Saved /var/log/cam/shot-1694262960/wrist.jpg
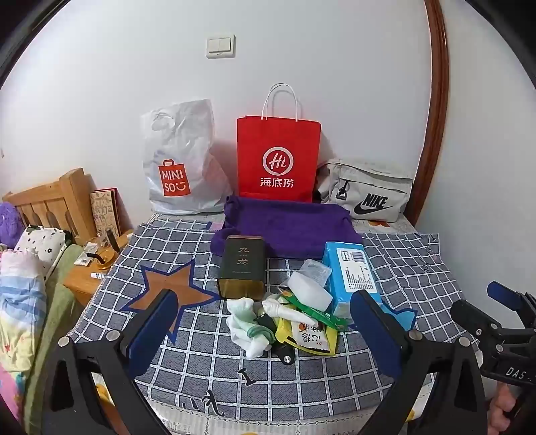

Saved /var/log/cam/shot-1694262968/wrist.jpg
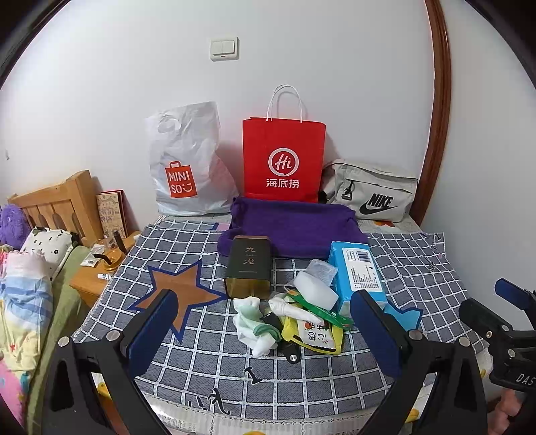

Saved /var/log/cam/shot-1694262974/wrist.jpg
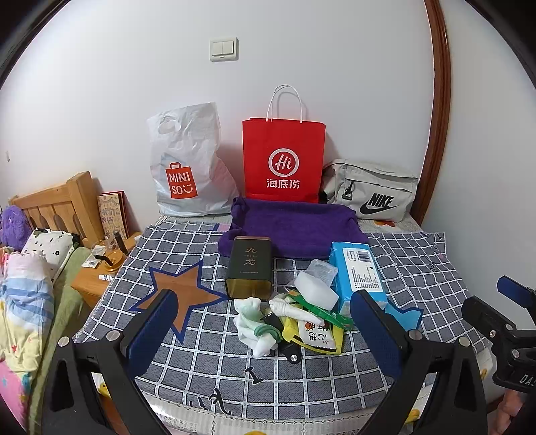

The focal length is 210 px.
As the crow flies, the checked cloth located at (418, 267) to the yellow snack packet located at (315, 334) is 14.5 inches.
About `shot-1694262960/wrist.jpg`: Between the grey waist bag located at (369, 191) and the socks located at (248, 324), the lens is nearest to the socks.
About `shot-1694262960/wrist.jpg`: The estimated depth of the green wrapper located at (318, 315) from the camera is 11.7 inches.
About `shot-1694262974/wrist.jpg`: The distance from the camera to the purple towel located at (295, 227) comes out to 22.1 inches.
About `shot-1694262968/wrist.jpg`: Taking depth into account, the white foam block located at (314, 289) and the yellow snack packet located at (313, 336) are 2.9 inches apart.
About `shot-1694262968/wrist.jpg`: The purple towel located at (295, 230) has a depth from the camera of 21.7 inches.
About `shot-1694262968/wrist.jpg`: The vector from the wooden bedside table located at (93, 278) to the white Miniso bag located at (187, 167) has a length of 22.1 inches.
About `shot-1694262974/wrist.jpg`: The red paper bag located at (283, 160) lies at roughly 21.7 inches from the camera.
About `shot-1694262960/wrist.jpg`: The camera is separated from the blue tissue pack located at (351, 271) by 14.1 inches.
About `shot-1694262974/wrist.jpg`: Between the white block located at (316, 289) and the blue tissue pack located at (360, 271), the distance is 4.2 inches.
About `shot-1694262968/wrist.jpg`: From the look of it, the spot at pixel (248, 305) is 11.5 inches from the camera.
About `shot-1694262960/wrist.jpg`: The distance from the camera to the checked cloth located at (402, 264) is 17.7 inches.
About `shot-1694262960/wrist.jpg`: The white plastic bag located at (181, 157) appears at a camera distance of 17.9 inches.
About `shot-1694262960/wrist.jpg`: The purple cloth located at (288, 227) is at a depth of 21.9 inches.
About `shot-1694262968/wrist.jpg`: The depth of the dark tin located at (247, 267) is 13.9 inches.
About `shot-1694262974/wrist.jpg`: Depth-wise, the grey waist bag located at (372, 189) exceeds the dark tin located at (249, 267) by 8.3 inches.
